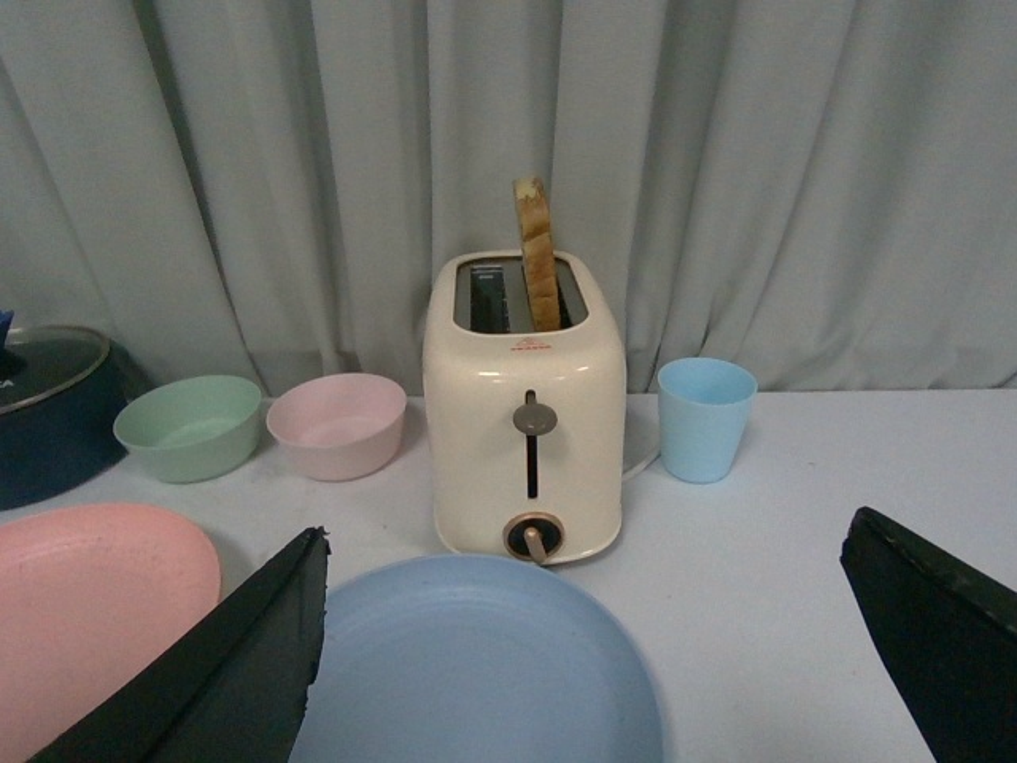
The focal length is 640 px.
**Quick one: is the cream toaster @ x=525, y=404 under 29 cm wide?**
yep

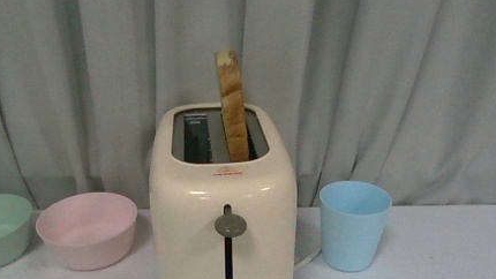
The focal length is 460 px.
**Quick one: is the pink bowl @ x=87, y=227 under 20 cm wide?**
yep

